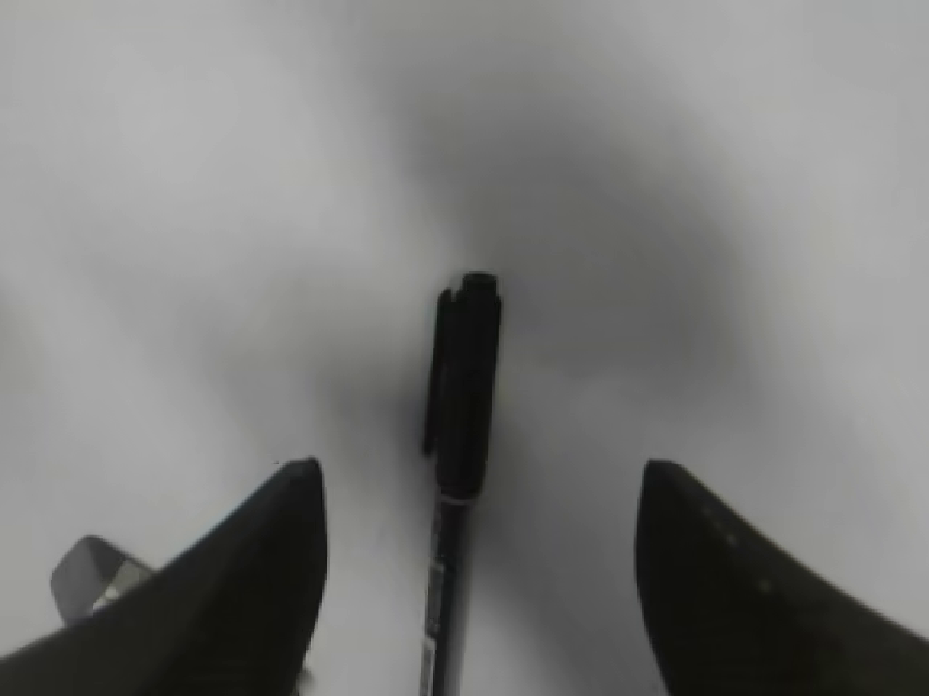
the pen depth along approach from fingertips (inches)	1.4
